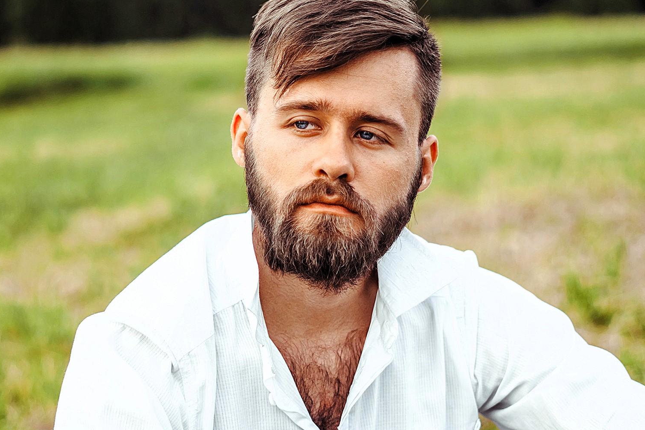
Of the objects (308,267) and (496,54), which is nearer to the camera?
(308,267)

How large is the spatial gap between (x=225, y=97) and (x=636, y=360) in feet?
55.9

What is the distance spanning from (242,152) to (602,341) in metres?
2.68

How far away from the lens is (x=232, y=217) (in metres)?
1.98

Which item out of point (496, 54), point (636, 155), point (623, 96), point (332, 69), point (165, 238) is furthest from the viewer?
point (496, 54)

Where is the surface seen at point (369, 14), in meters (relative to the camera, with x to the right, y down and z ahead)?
(0.13, -0.56, 1.80)

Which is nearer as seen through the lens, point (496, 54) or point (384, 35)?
point (384, 35)

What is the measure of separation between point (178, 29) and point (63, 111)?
8685 mm

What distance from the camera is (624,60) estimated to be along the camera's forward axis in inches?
744

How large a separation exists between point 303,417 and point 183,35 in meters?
26.3

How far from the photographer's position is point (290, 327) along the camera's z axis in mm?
1916

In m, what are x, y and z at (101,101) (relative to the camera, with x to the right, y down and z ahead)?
(-7.12, -3.66, 20.07)

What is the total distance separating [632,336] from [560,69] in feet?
53.1

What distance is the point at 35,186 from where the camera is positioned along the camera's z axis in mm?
8803

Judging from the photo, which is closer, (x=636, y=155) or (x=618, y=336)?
(x=618, y=336)

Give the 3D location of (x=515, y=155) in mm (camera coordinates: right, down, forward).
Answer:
(2534, -777, 8466)

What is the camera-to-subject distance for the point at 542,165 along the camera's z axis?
779 centimetres

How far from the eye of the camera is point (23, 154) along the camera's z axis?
37.4ft

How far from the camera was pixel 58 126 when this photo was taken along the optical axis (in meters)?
15.5

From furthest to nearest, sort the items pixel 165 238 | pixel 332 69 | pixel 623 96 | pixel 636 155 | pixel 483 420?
pixel 623 96, pixel 636 155, pixel 165 238, pixel 483 420, pixel 332 69

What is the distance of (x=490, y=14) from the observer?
76.6 ft

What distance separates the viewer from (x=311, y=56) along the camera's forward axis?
68.7 inches

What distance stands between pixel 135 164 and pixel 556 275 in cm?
754
